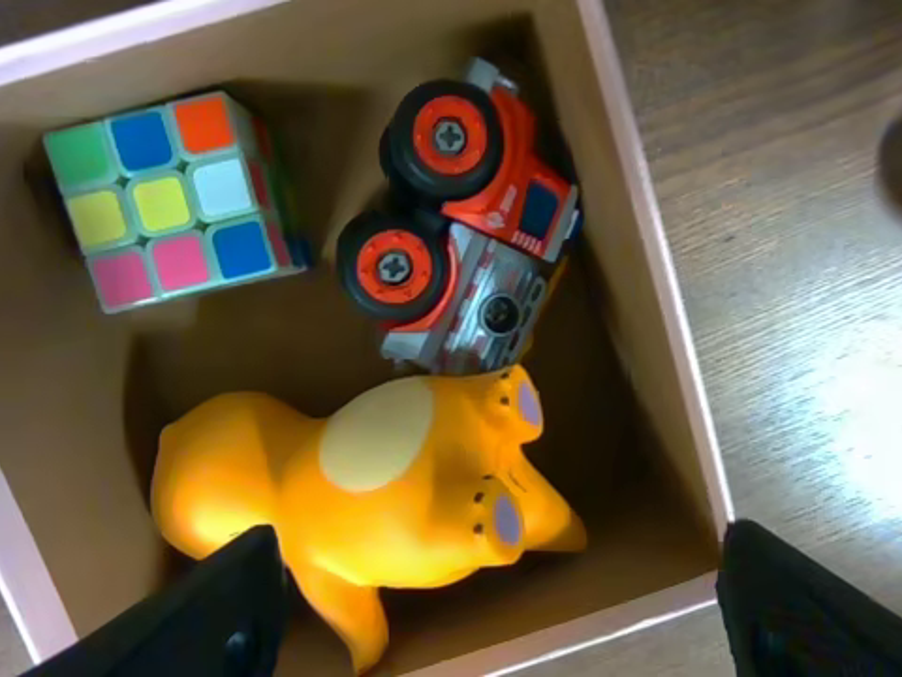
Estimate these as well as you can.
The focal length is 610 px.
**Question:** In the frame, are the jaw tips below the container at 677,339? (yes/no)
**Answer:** Yes.

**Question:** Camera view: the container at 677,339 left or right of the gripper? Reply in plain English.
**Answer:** With respect to the fingers, the container at 677,339 is located on the right.

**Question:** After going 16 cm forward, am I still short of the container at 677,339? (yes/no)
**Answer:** No

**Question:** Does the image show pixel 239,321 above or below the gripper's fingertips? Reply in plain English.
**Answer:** Pixel 239,321 appears above the gripper's fingertips in the image.

